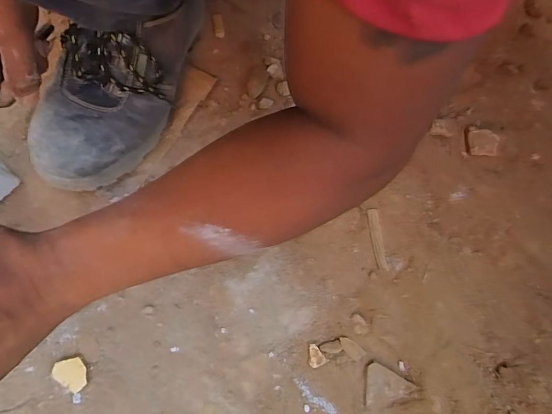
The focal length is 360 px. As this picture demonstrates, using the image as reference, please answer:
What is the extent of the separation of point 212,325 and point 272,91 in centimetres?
25.9

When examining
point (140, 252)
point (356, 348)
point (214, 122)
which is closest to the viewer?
point (140, 252)

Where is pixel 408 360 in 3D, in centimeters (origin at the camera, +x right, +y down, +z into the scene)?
(13.3, 15.4, 36.3)

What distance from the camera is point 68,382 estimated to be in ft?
1.147

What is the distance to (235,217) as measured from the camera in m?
0.194

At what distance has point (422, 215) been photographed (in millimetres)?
386

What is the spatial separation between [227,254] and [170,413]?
0.762ft

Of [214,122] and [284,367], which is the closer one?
[284,367]

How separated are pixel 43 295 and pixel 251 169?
0.451 ft

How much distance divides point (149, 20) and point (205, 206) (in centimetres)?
23.2

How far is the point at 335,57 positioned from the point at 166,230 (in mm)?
123

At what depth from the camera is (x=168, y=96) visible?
0.377 m

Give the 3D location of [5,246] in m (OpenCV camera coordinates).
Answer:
(-0.149, 0.021, 0.199)

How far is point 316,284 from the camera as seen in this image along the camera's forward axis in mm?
365

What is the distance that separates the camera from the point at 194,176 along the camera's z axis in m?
0.198

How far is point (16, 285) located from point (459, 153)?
0.427 meters

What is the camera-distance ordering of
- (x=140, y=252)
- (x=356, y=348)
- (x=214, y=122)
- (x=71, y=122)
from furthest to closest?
(x=214, y=122)
(x=356, y=348)
(x=71, y=122)
(x=140, y=252)

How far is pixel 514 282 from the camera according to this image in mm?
387

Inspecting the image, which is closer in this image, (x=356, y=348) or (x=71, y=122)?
(x=71, y=122)

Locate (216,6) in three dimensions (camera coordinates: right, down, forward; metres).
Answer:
(-0.072, -0.244, 0.440)

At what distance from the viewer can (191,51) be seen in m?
0.417

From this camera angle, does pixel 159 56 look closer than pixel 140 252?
No

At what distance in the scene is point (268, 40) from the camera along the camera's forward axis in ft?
1.389
